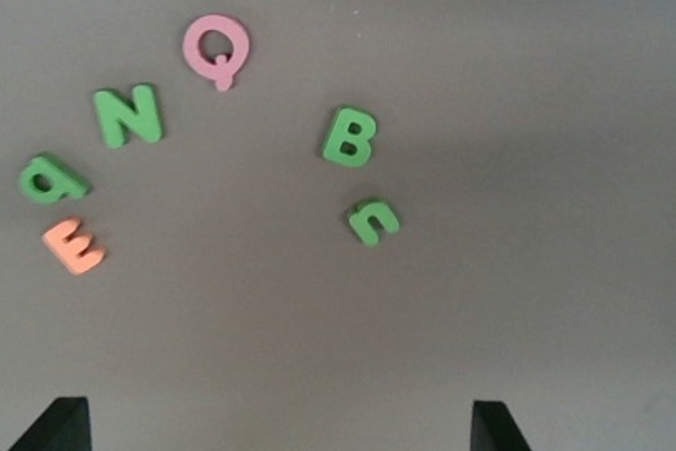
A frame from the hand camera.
> Would swinging the camera right bring the small green letter at (121,116) closer to the middle of the image?
no
> If someone looks at a mirrored copy of this photo, which side, right or left, should they search for the small green letter at (121,116)?
right
> Suppose the picture is shown in a mirror. Does the smaller green letter at (45,179) then appear on the right?
yes
